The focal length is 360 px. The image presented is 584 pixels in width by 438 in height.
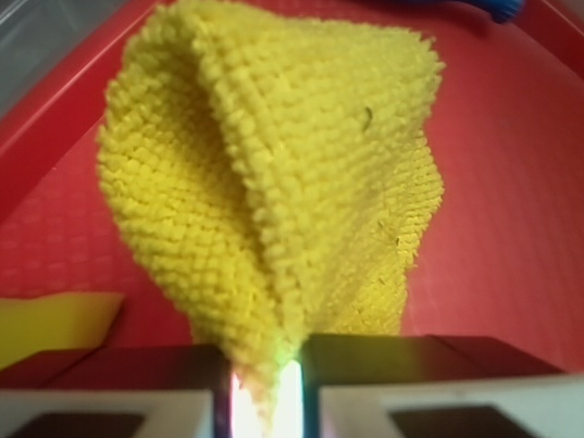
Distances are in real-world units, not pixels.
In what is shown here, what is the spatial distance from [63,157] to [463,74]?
0.171 meters

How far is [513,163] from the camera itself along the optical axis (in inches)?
6.17

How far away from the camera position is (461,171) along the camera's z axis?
15.1 cm

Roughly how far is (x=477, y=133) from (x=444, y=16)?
60mm

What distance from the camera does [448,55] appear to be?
167 mm

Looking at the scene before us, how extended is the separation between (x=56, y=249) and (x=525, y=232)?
0.179 metres

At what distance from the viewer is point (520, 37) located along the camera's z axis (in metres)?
0.178

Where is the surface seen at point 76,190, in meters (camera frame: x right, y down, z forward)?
(-0.077, -0.011, 0.122)

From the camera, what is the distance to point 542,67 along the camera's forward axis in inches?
6.89

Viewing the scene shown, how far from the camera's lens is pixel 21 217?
0.377ft

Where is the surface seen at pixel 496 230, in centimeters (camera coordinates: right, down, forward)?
(8.1, 0.5, 14.6)

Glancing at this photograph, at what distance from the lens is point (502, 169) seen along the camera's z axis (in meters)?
0.155

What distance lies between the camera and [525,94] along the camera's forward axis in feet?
0.554

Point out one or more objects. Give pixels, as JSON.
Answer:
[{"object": "fuzzy bright yellow terry cloth", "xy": [281, 179]}]
